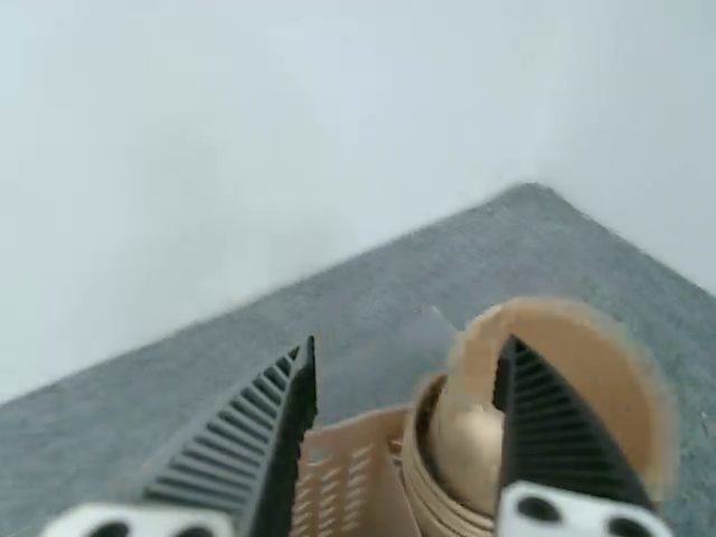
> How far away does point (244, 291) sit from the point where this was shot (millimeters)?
497
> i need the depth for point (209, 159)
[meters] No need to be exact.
0.39
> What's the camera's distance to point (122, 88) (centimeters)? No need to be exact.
32
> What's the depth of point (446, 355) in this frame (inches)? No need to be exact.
18
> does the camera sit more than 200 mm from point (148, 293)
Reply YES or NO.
YES.
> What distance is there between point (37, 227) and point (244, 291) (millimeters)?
193
